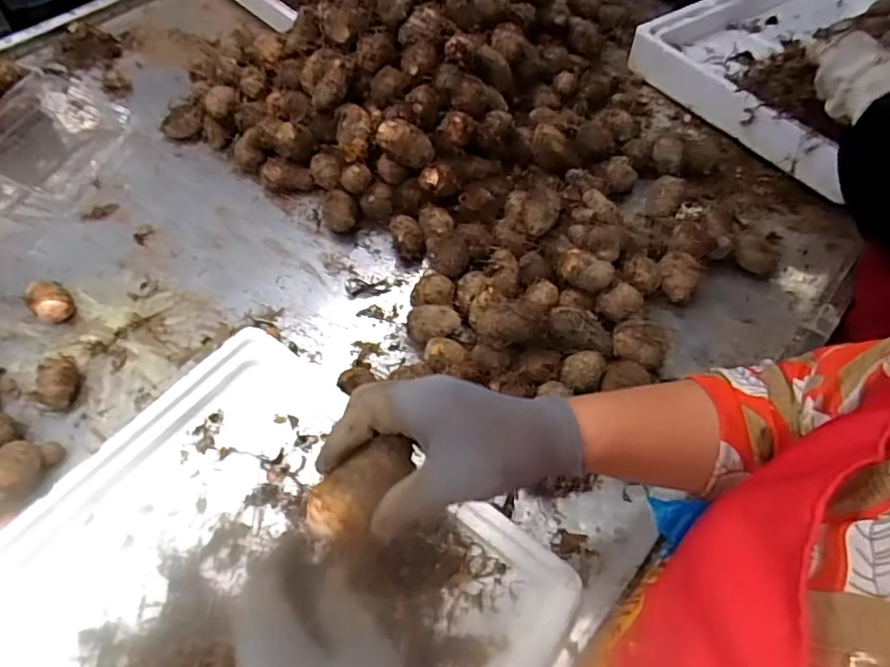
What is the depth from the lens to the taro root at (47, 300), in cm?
61.7
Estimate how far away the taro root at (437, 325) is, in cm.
61.0
